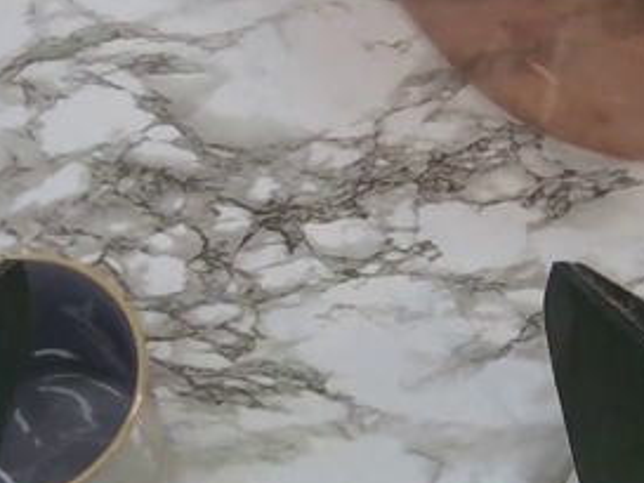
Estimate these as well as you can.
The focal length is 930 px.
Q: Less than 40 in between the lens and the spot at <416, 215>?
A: yes
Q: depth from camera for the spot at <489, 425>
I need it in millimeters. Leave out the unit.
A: 426
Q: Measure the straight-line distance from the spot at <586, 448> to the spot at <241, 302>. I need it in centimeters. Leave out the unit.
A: 31.8
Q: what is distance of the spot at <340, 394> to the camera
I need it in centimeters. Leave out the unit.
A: 42.5
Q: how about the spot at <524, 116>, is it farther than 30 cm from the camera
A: yes
